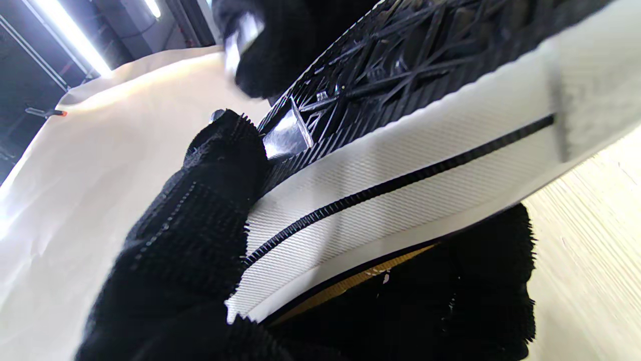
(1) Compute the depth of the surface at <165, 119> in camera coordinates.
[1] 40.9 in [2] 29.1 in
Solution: 2
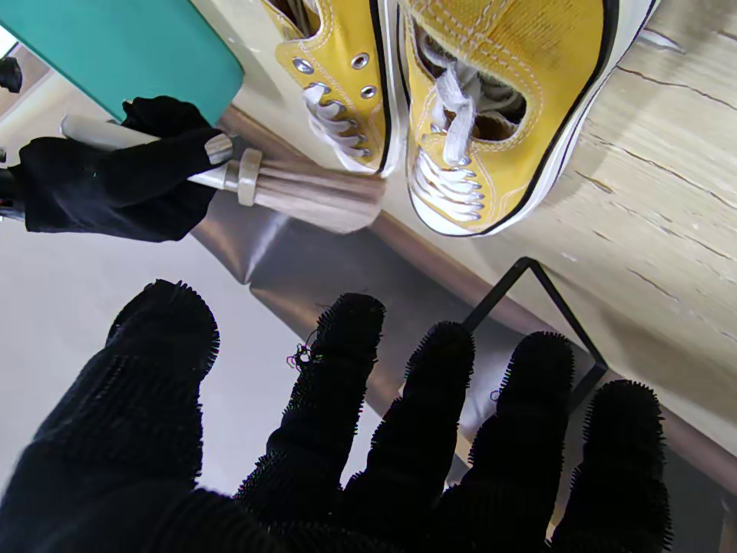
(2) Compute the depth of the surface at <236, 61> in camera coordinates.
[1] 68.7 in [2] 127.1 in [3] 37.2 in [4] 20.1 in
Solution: 4
